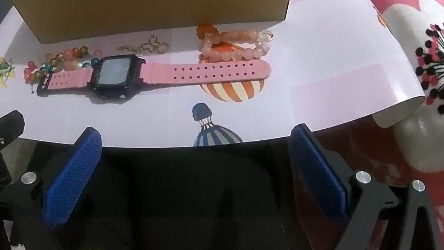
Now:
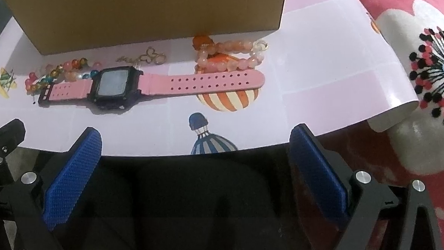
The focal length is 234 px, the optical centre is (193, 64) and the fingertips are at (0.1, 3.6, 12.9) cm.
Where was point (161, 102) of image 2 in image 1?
[163, 92]
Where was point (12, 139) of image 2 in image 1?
[10, 131]
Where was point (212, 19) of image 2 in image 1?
[217, 7]
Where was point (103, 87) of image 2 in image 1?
[104, 76]
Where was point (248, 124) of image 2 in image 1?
[254, 115]
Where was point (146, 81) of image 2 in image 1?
[148, 70]
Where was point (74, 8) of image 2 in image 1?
out of view
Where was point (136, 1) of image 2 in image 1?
out of view
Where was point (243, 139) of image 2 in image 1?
[248, 131]
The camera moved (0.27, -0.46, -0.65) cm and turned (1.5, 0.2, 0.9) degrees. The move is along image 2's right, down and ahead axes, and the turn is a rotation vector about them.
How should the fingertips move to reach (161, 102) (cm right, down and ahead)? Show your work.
In image 1: (163, 92)
Lens distortion: small
Corrected for the turn = (163, 92) rotated by (-1.5, -0.2, -0.9) degrees = (163, 99)
Parallax in y = 99 − 102 = -3 px, too small to triangulate
Depth by eye ≈ 20.4 cm
Right of the camera = (x − centre x) × depth / focal length = (161 − 193) × 20.4 / 234 = -2.8 cm
Down from the camera = (y − centre y) × depth / focal length = (102 − 64) × 20.4 / 234 = 3.3 cm
From the fingertips = (right, down, depth) − fingertips = (-2.8, 3.3, 20.4) − (0.1, 3.6, 12.9) = (-2.9, -0.3, 7.5) cm
Between the fingers? no
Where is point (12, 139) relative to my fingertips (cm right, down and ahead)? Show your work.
In image 1: (10, 131)
Lens distortion: too large to triangulate
Depth by eye ≈ 12.4 cm
Right of the camera ≈ -13.0 cm
Down from the camera ≈ 5.4 cm
From the fingertips = (right, down, depth) − fingertips = (-13.0, 5.4, 12.4) − (0.1, 3.6, 12.9) = (-13.1, 1.8, -0.5) cm
Between the fingers? no
